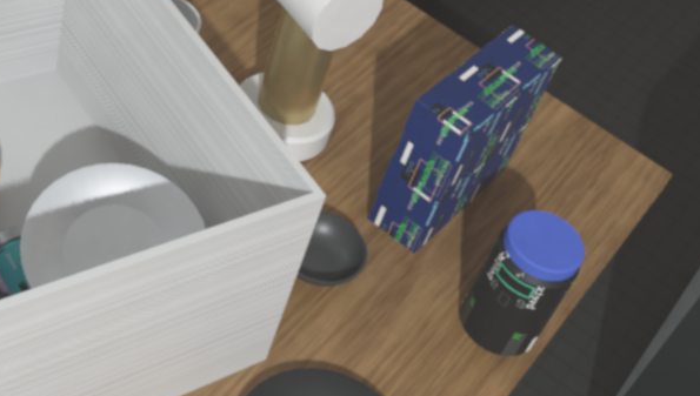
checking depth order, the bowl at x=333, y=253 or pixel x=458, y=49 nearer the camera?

The bowl at x=333, y=253.

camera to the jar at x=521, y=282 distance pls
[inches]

42.2 inches.

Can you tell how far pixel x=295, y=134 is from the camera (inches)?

48.5 inches.

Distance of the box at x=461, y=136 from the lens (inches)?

43.2 inches.

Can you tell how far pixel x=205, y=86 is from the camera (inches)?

39.8 inches.

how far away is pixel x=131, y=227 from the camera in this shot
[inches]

40.4 inches.

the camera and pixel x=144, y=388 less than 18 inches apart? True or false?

False.

